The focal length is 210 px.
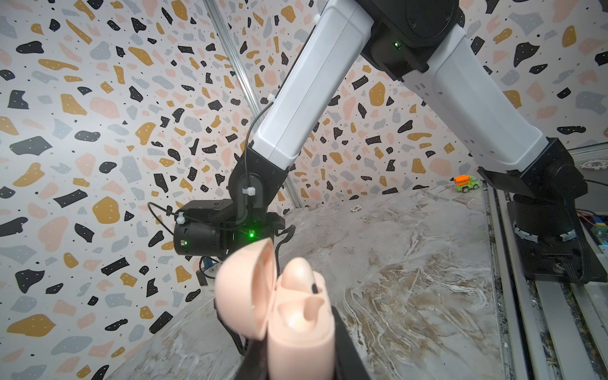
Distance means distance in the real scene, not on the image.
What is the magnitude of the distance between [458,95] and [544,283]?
0.261 m

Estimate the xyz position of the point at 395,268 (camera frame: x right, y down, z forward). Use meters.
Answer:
(0.188, 0.124, 0.418)

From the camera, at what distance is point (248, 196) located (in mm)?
248

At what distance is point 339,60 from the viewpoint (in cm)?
23.6

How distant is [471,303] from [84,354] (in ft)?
2.617

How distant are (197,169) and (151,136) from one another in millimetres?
156

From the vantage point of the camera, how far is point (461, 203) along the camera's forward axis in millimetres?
509

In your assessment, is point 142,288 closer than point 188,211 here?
No

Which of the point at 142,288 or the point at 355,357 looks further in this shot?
the point at 142,288

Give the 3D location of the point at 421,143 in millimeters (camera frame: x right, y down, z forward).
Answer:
(386, -169, 675)

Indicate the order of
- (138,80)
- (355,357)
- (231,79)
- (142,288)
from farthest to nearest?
(231,79)
(138,80)
(142,288)
(355,357)

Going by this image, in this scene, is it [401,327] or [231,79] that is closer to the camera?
[401,327]

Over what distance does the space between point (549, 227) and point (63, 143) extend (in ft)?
3.186

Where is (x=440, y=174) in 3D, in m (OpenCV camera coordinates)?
(0.449, -0.078, 0.678)

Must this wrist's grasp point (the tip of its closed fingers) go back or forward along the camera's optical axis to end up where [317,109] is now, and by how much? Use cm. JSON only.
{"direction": "forward", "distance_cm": 15.6}

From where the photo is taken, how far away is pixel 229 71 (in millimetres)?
884

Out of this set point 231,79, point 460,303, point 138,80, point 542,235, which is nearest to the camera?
point 460,303

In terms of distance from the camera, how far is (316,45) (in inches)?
9.03

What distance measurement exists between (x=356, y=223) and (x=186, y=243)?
481 mm

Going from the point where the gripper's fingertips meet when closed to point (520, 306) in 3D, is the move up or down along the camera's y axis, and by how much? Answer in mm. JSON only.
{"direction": "down", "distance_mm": 75}

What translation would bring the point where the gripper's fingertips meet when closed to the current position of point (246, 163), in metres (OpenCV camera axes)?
(-0.061, -0.091, 0.154)

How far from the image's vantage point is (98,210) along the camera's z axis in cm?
54.5

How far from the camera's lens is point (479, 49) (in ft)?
1.714

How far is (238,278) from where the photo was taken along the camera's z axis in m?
0.067

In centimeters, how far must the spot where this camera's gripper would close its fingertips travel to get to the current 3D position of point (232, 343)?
42.1

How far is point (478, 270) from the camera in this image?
0.342m

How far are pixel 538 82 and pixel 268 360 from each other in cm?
76.4
